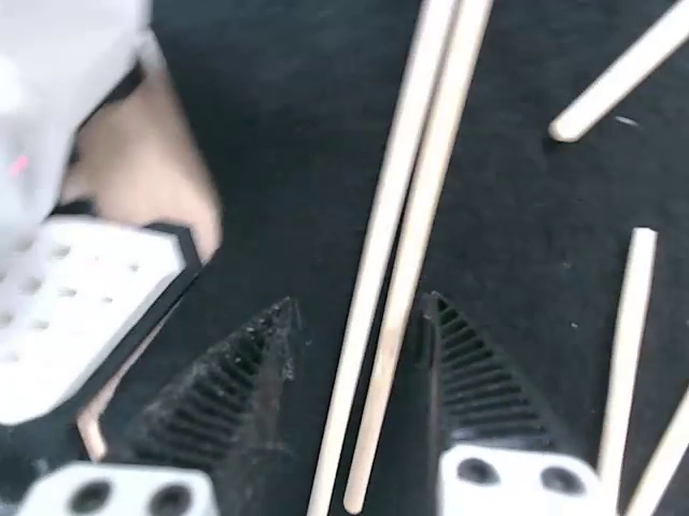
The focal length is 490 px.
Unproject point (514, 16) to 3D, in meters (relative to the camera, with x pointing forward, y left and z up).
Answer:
(0.126, -0.045, 0.061)

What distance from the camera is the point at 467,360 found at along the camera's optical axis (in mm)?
103

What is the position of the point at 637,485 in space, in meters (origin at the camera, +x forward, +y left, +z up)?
(0.138, -0.085, -0.066)

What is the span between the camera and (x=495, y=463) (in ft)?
0.252

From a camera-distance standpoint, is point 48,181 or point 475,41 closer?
point 48,181

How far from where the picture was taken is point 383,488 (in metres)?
0.140

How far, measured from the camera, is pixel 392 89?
129 millimetres

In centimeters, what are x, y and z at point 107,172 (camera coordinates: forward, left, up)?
(13.3, 6.3, 2.2)

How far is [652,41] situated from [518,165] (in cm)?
4.6

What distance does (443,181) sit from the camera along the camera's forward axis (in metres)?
0.131

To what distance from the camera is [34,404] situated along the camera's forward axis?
0.119 metres

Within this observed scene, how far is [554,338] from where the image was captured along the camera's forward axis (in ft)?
0.441

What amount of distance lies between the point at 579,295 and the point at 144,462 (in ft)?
0.370

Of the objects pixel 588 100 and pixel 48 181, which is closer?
pixel 48 181

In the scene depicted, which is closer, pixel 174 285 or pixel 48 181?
pixel 48 181

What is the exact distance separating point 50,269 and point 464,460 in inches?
3.97

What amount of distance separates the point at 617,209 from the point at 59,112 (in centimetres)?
13.4

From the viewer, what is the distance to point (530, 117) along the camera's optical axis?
12.9cm

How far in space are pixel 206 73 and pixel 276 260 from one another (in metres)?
0.053

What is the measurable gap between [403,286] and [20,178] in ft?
0.297

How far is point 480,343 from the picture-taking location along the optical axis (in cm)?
10.6
